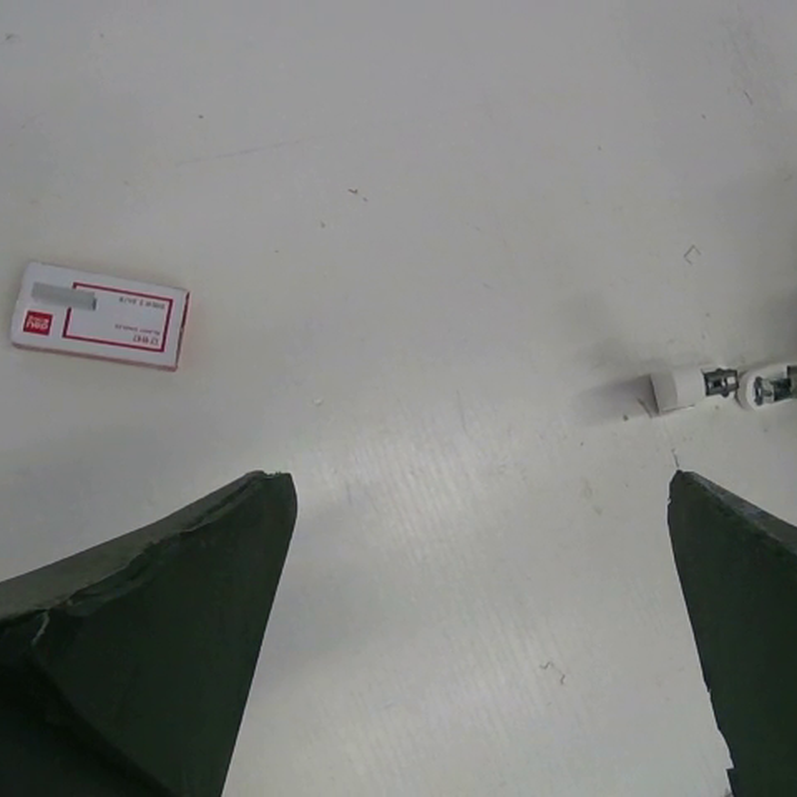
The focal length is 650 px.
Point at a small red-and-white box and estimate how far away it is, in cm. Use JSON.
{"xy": [82, 314], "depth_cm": 29.4}
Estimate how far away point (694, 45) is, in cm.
47.5
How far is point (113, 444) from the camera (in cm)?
30.1
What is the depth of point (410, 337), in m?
0.361
